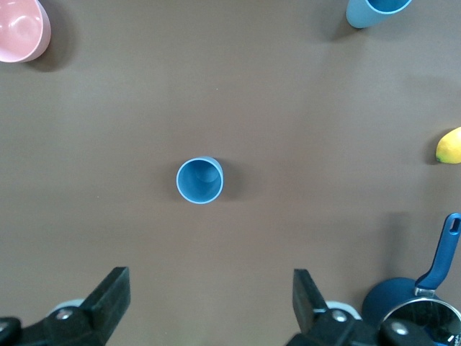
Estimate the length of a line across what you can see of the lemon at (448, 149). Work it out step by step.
True size ≈ 5.7 cm
Endpoints: (448, 132), (448, 163)
Size in the image = 163 - 132 = 31 px
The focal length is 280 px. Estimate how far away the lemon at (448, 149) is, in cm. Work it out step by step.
Depth = focal length × true size / size in the image = 280 × 5.7 / 31 = 51.5 cm
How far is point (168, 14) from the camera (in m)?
0.520
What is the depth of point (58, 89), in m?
0.552
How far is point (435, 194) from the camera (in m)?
0.566
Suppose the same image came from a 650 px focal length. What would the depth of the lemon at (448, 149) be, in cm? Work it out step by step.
Depth = focal length × true size / size in the image = 650 × 5.7 / 31 = 119.5 cm
